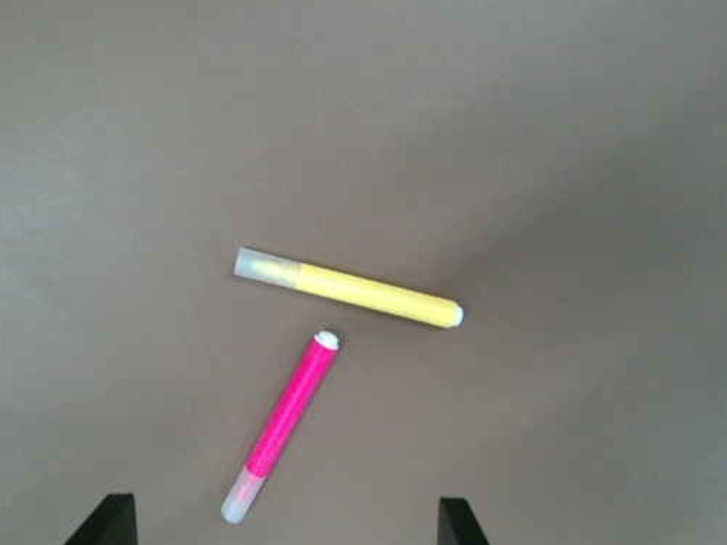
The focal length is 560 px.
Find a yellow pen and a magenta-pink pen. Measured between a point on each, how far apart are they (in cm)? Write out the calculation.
Yellow pen: at (340, 286), depth ≈ 31.9 cm
Magenta-pink pen: at (320, 353), depth ≈ 32.7 cm
Offset in the image plane ≈ 4.0 cm
Depth offset = 32.7 - 31.9 = 0.8 cm
Straight-line distance = sqrt(offset in the image plane^2 + depth offset^2) = sqrt(4.0^2 + 0.8^2) = 4.1 cm
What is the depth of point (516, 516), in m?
0.374
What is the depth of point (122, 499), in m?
0.147
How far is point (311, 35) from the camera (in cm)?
29.1
